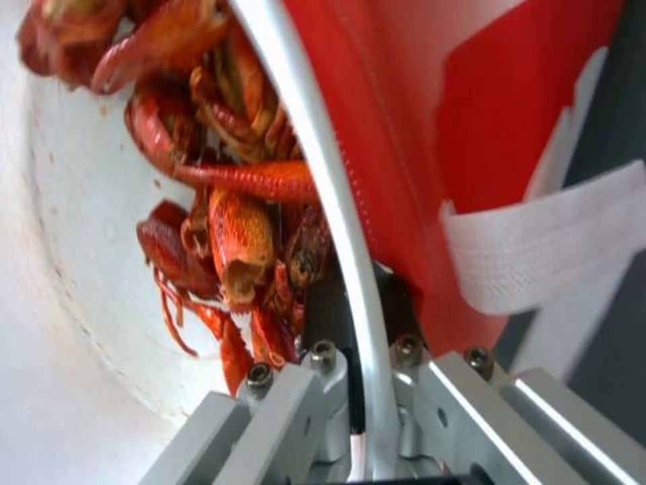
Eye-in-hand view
Input: between the point at <45, 192> and the point at <303, 186> which is further from camera
Tell me briefly.
Output: The point at <45, 192> is the more distant one.
Input: In three-dimensional space, how far apart are the point at <303, 186> and the point at <599, 392>? Tell me briefly.
Output: Approximately 35.2 centimetres.
Input: Distance of the point at <641, 110> from the lens? Tell me briefly.
Output: Estimated at 23.6 centimetres.
Input: How far does the camera sit from the point at <599, 392>? Tell me briefly.
Output: 30.6 centimetres, roughly.
